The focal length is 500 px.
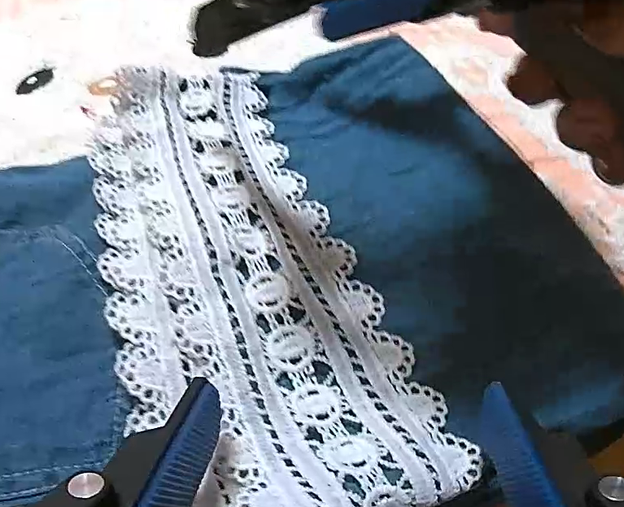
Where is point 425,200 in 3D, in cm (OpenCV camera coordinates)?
(4.5, -2.1, 19.5)

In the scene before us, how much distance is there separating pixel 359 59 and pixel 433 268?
137mm

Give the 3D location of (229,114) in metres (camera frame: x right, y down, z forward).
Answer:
(-0.036, -0.060, 0.208)

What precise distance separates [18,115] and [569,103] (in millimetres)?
270

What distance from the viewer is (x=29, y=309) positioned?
15.0 cm

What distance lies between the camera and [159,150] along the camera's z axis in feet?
0.62

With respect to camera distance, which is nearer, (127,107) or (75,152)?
(127,107)

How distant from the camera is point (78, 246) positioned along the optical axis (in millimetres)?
167

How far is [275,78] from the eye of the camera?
0.24 metres

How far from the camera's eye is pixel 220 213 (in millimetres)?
172

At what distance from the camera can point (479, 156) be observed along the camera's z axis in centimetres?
21.1

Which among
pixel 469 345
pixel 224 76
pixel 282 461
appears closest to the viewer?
pixel 282 461

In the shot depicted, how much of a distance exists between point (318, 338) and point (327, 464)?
4.1 cm

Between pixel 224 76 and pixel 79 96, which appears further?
pixel 79 96

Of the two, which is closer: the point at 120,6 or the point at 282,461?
the point at 282,461

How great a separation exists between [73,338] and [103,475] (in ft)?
0.26

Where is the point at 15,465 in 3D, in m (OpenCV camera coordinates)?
(-0.084, 0.058, 0.113)

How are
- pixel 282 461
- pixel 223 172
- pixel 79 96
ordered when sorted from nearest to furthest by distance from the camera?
pixel 282 461, pixel 223 172, pixel 79 96

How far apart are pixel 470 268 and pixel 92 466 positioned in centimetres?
14.0

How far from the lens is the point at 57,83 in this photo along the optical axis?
26.6 centimetres

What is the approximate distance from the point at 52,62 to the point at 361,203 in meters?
0.24

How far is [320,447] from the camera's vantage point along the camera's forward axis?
4.88 inches

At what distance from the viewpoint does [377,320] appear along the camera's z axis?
6.16 inches
